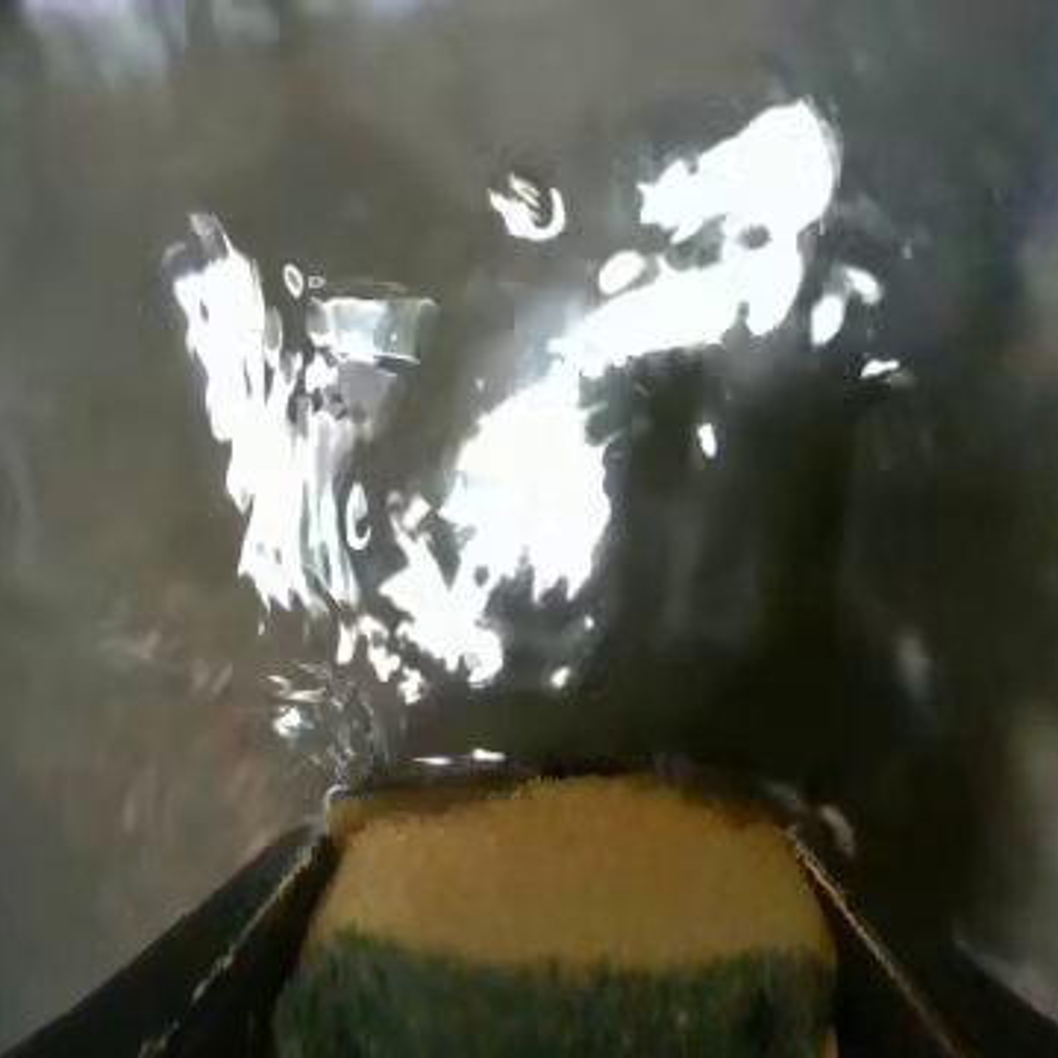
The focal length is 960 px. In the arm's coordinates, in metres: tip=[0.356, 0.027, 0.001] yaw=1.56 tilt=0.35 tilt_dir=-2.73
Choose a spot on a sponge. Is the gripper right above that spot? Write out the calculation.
Sponge: at (562, 956)
Going straight down, the gripper lands at: (550, 875)
Error right in the image ≈ 0.004 m
Error up in the image ≈ 0.003 m
Image right, in the arm's axes = (cos(yaw), sin(yaw)) = (cos(1.56), sin(1.56)) = (0.011, 1.000)
Image up, in the arm's axes = (-sin(yaw), cos(yaw)) = (-1.000, 0.011)
Move = error right × image right + error up × image up = 0.004 × (0.011, 1.000) + 0.003 × (-1.000, 0.011) = (-0.003, 0.004) m
New position = tip + move = (0.356, 0.027) + (-0.003, 0.004) = (0.353, 0.031) m
Distance to move = √((-0.003)² + 0.004²) = 0.005 m
Lined up (within 0.02 m)? 0.005 < 0.02, so yes
